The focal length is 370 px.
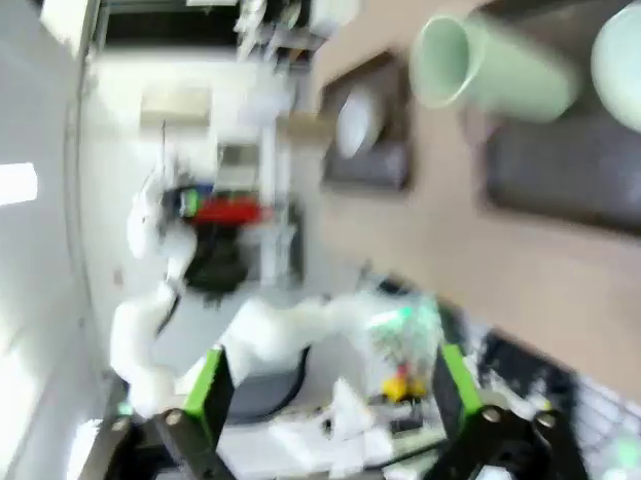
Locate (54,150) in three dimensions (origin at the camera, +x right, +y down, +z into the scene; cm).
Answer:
(-258.6, -88.4, 290.9)

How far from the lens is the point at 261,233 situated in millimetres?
4515

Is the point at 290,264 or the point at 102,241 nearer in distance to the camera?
the point at 102,241

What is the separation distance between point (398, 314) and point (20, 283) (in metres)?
2.715

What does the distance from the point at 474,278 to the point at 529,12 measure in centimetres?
36.2

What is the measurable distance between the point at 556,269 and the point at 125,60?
4.531 metres

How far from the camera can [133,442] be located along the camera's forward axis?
0.279ft

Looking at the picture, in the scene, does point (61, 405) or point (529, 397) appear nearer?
point (529, 397)

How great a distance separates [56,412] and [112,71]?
355.9cm

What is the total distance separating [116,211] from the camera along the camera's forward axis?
3.870 meters

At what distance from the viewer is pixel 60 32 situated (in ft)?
8.449

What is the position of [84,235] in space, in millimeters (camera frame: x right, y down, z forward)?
(-2774, -65, 3799)

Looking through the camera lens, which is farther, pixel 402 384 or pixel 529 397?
pixel 402 384

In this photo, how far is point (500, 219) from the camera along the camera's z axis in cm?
44.2

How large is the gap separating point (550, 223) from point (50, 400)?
3.430m

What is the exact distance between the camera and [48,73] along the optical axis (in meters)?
2.519

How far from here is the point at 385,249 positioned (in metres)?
0.735

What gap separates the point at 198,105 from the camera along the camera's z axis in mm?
3892

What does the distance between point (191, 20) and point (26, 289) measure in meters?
3.329

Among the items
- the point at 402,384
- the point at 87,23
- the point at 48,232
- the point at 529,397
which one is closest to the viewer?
the point at 529,397

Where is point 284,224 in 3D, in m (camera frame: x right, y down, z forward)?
(-0.440, -0.189, 4.549)

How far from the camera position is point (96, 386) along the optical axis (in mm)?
3631

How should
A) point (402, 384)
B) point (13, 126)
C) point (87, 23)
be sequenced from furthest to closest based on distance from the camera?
point (87, 23) > point (13, 126) > point (402, 384)
